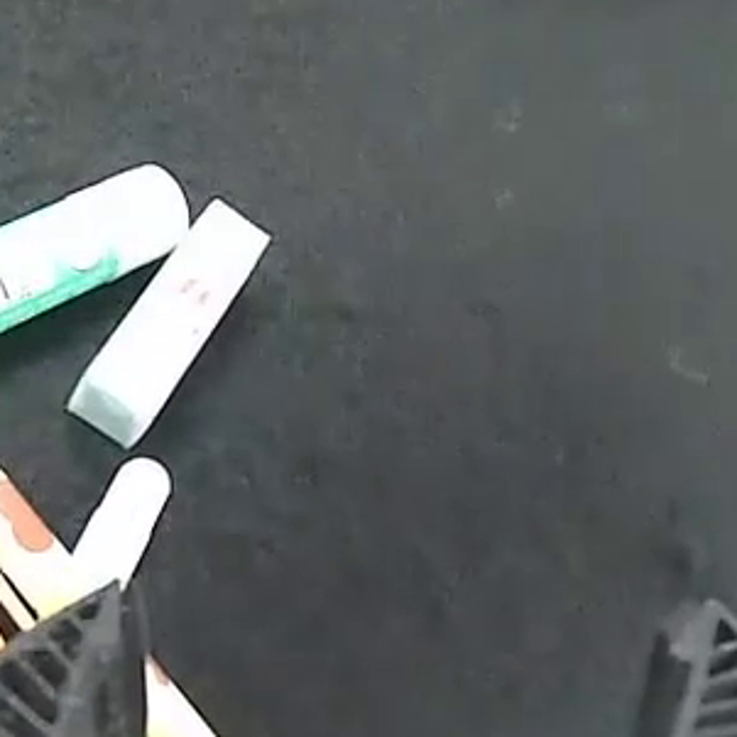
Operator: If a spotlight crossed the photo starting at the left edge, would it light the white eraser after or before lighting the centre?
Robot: Before
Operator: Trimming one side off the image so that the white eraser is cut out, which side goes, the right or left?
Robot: Left
